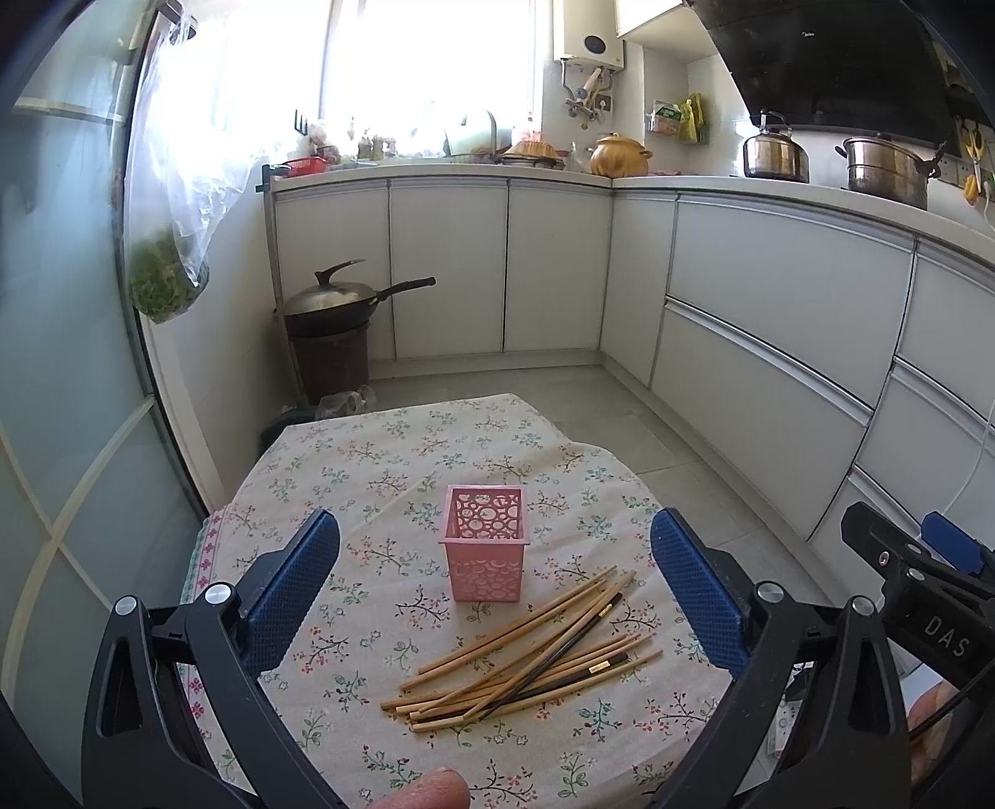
At what distance from the camera does the pink perforated holder at pixel [485, 526] appear, in cm? Just the number.
=> 38.2
I'm trying to tell which is farther from the camera, the wok at pixel [333, 307] or the flowered cloth at pixel [385, 616].
=> wok
Let me know whether the pink perforated holder at pixel [485, 526] exceeds 10 centimetres in width. True or false?
=> false
